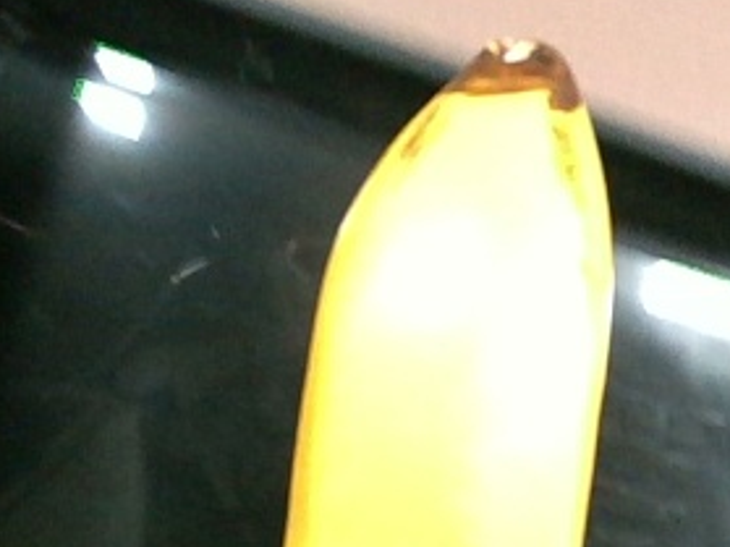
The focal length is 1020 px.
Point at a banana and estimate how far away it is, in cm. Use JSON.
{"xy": [467, 302], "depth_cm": 10.8}
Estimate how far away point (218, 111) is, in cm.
27.6
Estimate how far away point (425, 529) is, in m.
0.111
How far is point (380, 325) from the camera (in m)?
0.109
